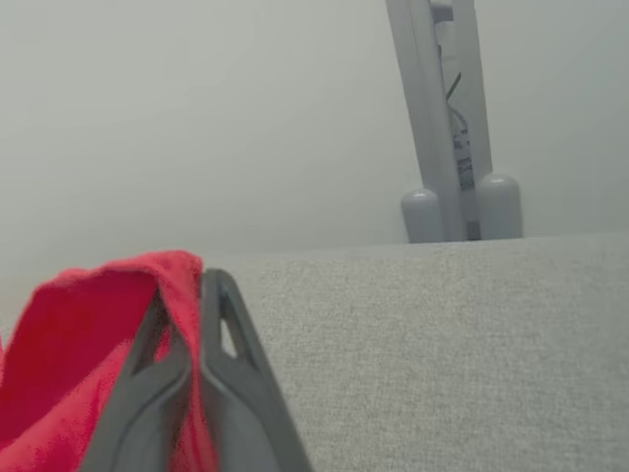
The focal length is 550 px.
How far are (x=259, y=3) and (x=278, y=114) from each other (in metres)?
0.116

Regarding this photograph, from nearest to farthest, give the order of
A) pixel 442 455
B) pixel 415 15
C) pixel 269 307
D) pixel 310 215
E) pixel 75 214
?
1. pixel 442 455
2. pixel 269 307
3. pixel 415 15
4. pixel 310 215
5. pixel 75 214

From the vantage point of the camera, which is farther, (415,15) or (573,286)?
(415,15)

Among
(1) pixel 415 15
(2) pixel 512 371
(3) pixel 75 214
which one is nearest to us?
(2) pixel 512 371

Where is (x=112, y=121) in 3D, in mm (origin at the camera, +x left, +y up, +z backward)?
(250, 144, -654)

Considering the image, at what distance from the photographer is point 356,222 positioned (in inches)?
26.30

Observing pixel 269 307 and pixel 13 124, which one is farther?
pixel 13 124

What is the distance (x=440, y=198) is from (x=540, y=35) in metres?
0.181

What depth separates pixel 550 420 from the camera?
0.709 feet

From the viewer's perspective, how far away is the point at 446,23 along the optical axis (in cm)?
53.0

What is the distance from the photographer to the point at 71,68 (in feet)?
2.038

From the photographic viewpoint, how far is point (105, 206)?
2.441 feet

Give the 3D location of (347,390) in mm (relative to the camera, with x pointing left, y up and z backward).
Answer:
(-13, -67, -246)

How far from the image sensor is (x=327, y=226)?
681 millimetres

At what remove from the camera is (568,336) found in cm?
25.1

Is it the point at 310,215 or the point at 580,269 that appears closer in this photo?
the point at 580,269

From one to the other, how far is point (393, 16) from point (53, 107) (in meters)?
0.424

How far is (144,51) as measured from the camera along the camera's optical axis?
591mm

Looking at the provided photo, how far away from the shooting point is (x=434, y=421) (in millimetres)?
224

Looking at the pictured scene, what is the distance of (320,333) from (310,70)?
1.176ft

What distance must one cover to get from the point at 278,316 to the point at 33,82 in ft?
1.747

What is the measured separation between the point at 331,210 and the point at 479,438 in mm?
467

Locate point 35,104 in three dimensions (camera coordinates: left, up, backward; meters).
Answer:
(0.362, 0.174, -0.661)
